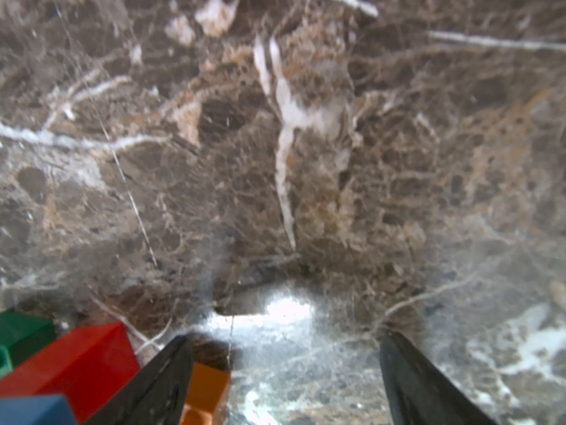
Depth to the spot at (92,212), please. Answer in meters. Answer: 0.111 m
Depth to the spot at (460,222), please. Answer in meters. Answer: 0.082 m
Depth to the spot at (7,259), please. Answer in meters. Answer: 0.127 m
Depth to the spot at (190,388), please. Answer in meters. Answer: 0.106 m
Depth to the spot at (397,202), please. Answer in meters. Answer: 0.085 m
Depth to the spot at (309,287), please. Answer in meters. Answer: 0.099 m
What is the distance between the spot at (166,281) and the spot at (397,202), measured point to point in meters? Answer: 0.104 m
